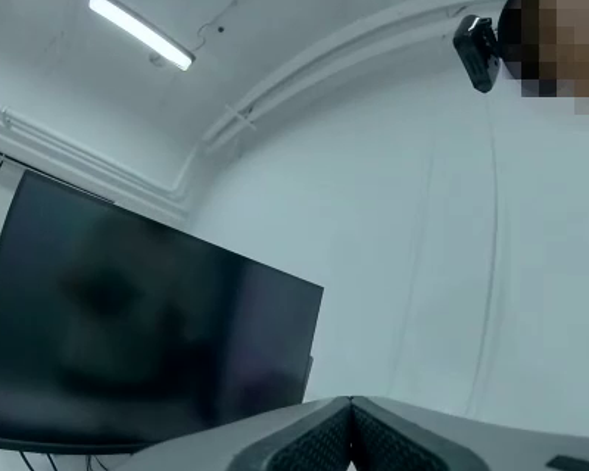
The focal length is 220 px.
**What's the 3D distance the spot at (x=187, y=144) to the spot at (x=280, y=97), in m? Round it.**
1.7 metres

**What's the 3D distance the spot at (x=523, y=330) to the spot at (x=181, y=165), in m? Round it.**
3.7 metres

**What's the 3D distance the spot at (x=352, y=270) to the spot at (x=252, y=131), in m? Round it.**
2.6 metres

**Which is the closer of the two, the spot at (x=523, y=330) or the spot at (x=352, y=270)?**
the spot at (x=523, y=330)

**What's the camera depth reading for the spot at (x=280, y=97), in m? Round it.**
2.0 metres

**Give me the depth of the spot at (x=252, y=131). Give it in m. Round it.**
2.9 metres

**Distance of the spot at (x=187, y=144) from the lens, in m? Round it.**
3.1 metres

